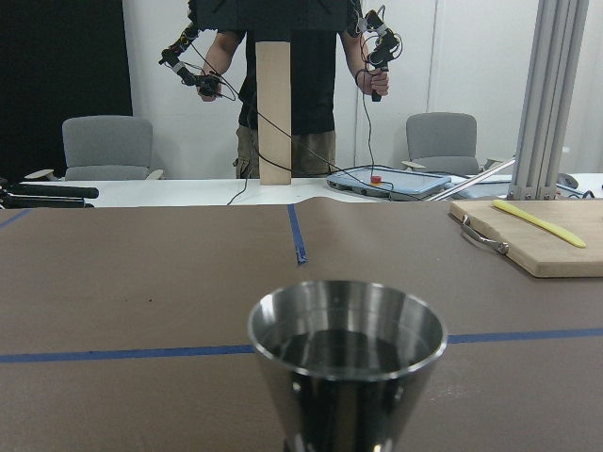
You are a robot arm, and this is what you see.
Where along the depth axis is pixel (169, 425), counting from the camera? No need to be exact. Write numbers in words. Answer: twenty-five centimetres
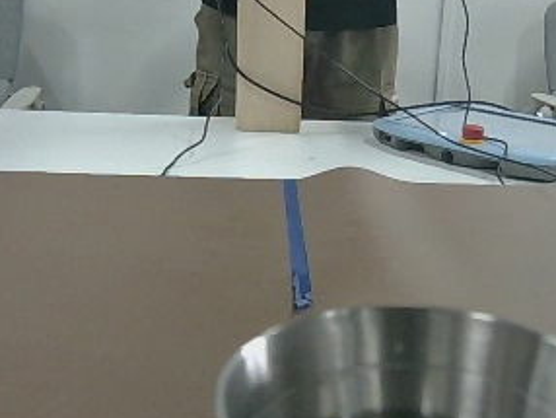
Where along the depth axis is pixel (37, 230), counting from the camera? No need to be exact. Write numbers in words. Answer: fifty-nine centimetres
